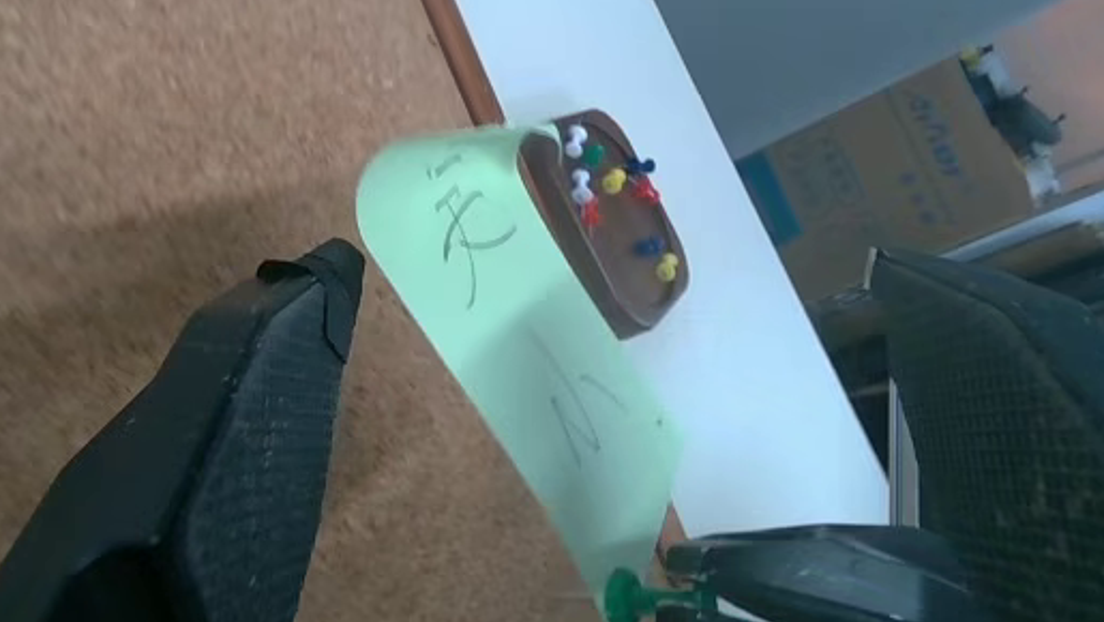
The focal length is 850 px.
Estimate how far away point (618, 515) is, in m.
0.12
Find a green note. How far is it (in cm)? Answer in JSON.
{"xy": [453, 230], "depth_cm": 12.9}
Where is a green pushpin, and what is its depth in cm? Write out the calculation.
Position in the image: (629, 599)
Edges: (605, 601), (714, 601)
Apparent size = 714 - 605 = 109 px
Real size ≈ 1.3 cm
Distance from the camera = focal length · real size / apparent size = 850 · 1.3 / 109 = 10.1 cm
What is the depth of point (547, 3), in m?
0.40
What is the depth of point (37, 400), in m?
0.12
